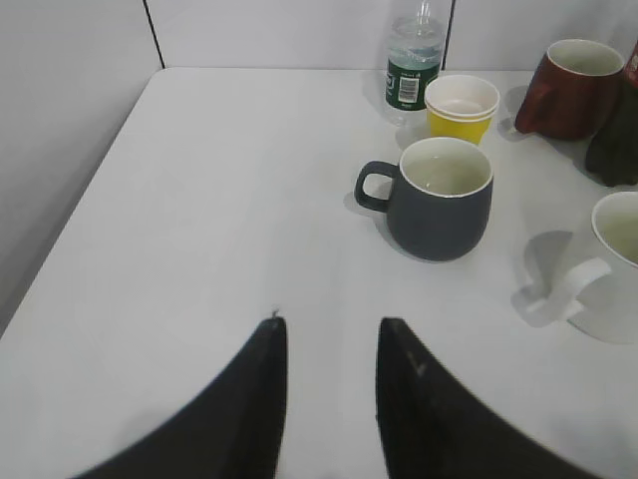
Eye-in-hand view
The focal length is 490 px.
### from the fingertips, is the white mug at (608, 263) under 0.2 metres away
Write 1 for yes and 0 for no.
0

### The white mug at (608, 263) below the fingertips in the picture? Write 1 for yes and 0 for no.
0.

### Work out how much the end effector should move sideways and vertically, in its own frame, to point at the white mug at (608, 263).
Move the gripper 200 millimetres right and 76 millimetres down.

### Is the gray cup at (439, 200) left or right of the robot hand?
From what I can see, right.

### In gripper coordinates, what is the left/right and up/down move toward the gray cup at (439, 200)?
In the gripper's frame, pointing the fingers straight at the gray cup at (439, 200) calls for a shift of 89 millimetres right and 45 millimetres down.

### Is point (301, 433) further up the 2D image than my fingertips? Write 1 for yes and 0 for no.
0.

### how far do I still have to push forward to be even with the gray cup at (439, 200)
265 millimetres more.

